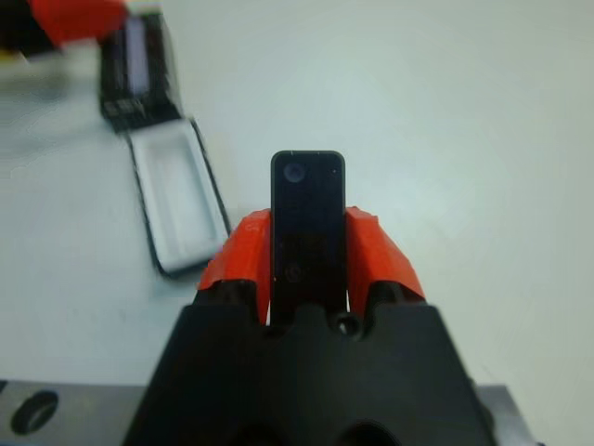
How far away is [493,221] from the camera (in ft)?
0.679

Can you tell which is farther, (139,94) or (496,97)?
(496,97)

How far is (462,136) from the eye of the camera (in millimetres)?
235

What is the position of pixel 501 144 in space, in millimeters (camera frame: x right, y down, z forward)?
(166, -82, 234)

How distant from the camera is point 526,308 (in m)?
0.184

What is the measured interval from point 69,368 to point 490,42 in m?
0.447

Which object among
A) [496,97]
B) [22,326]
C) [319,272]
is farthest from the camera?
[496,97]

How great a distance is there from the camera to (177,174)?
19.7cm

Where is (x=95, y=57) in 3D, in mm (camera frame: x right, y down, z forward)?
(-189, -164, 243)

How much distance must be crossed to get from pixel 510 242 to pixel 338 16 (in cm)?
27.0

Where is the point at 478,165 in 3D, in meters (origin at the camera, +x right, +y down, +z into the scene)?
(0.140, -0.061, 0.225)

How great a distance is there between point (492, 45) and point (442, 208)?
8.26 inches

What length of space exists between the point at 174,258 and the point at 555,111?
1.144 ft

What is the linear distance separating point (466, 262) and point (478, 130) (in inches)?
4.91

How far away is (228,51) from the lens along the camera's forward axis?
0.253 meters

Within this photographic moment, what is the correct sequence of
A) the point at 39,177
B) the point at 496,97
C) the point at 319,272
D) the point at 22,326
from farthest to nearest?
the point at 496,97 → the point at 39,177 → the point at 22,326 → the point at 319,272

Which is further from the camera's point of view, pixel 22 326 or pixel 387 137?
pixel 387 137

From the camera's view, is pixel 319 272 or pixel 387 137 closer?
pixel 319 272

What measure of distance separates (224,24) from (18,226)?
0.245 m

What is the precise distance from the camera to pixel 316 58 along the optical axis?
0.257m

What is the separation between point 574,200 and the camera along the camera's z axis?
0.716ft

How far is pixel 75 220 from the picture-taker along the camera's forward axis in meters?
0.188

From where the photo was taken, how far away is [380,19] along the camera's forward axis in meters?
0.282
